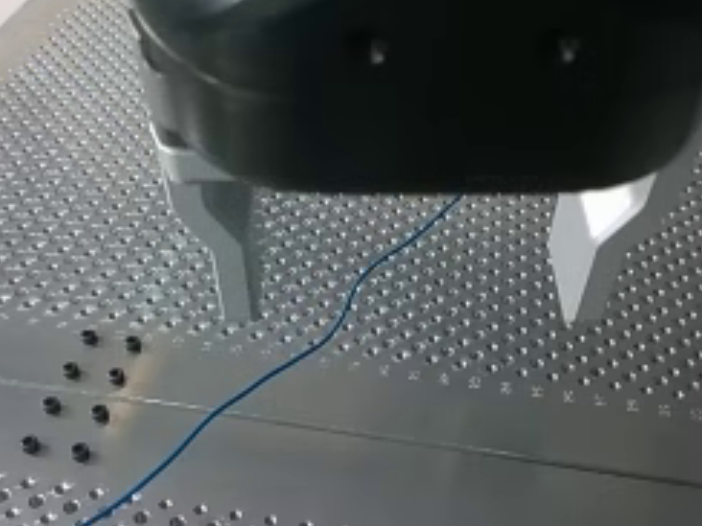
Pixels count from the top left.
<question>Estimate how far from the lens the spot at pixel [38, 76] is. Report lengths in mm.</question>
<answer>Somewhere near 847 mm.</answer>
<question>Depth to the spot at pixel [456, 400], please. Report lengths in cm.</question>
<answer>Depth: 55.6 cm.</answer>
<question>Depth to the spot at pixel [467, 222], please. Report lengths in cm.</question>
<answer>Maybe 70.1 cm.</answer>
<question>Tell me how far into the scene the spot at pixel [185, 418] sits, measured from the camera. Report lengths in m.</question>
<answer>Approximately 0.534 m.</answer>
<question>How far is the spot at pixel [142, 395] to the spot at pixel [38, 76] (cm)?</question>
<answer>About 43.5 cm apart.</answer>
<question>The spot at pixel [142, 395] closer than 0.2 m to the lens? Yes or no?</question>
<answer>no</answer>
